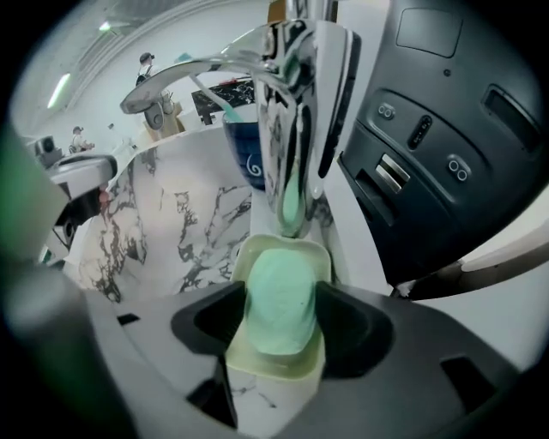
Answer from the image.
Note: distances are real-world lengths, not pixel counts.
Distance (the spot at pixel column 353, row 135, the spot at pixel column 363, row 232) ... 478 millimeters
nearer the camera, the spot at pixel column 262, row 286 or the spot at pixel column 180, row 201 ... the spot at pixel column 262, row 286
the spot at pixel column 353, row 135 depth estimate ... 392 millimeters
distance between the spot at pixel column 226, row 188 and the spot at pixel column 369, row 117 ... 491 millimeters
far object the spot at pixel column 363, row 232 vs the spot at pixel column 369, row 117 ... the spot at pixel column 369, row 117
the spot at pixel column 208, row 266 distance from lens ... 244 millimeters
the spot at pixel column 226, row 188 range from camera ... 351 millimeters
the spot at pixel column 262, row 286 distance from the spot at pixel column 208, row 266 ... 202 millimeters
